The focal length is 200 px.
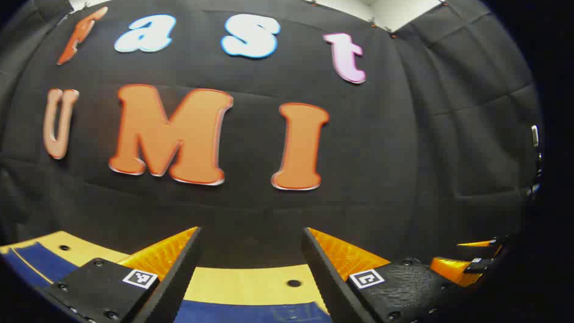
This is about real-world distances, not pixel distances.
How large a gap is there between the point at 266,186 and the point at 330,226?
30.7 cm

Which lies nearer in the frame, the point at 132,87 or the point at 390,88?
the point at 132,87

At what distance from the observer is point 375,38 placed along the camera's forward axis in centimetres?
74.4

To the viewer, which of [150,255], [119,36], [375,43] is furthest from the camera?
[375,43]

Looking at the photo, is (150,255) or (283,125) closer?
(150,255)

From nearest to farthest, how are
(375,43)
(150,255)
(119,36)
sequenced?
(150,255)
(119,36)
(375,43)

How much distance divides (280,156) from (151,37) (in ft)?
2.293

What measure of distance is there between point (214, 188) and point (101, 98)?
560mm

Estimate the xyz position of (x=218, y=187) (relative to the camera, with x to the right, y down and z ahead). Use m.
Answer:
(-0.206, 0.095, 0.565)

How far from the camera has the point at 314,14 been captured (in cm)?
62.9

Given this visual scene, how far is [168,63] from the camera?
18.77 inches

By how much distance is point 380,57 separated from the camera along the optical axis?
2.449ft

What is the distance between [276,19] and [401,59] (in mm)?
718

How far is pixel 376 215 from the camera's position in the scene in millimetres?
737

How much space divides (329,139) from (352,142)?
0.321 feet

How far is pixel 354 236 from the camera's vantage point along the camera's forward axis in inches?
28.20

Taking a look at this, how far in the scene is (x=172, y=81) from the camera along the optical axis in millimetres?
489

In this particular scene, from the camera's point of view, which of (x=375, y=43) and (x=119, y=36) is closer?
(x=119, y=36)

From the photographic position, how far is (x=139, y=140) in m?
0.471

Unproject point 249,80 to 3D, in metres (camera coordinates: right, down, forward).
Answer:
(-0.112, -0.293, 0.560)

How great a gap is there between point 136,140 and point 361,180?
0.798 meters

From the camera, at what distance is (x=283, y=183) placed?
617 millimetres

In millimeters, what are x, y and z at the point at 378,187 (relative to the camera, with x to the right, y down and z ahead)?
(375, 126, 725)
